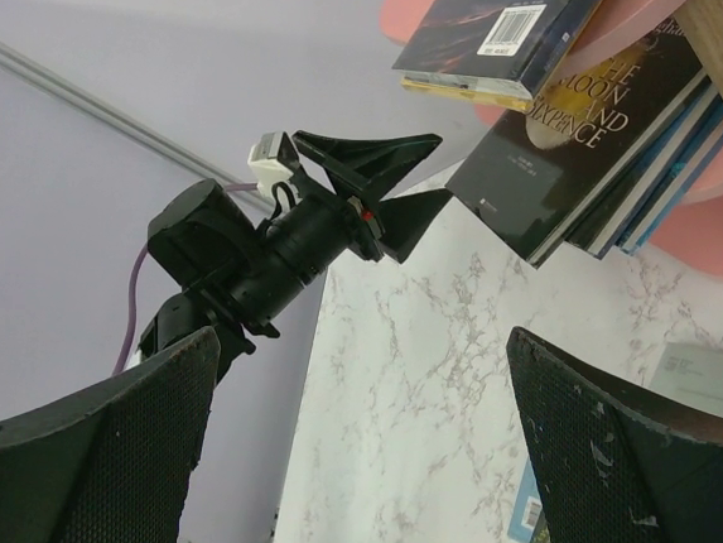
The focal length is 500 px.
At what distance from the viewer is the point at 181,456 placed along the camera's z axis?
11.9 centimetres

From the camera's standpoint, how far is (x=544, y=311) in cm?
65.6

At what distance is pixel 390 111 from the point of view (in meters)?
0.889

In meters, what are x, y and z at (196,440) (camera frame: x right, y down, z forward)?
(-0.044, 0.044, 0.130)

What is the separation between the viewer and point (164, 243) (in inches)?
13.77

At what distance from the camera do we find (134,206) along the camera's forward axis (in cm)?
98.1

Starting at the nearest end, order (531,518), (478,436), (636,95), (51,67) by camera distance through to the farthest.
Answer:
(636,95), (531,518), (478,436), (51,67)

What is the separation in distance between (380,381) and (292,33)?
0.591 m

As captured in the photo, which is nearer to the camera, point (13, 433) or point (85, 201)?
point (13, 433)

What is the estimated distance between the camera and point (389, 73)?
0.817m

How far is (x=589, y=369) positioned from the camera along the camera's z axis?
10.6cm

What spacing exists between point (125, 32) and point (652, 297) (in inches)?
34.73

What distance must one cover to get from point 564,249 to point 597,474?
0.628 metres

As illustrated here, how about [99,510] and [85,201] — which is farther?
[85,201]

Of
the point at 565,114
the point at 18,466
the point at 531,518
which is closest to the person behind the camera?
the point at 18,466

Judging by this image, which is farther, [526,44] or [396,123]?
[396,123]

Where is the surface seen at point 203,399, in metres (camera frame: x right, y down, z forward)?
(-0.043, 0.035, 0.135)

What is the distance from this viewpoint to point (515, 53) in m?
0.265

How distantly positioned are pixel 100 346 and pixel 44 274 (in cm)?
15.5

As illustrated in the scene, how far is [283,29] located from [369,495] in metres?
0.741

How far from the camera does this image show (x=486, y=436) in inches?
25.43

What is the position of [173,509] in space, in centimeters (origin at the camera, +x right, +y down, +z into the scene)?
(-4.4, 5.6, 11.5)

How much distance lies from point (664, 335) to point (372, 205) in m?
0.374
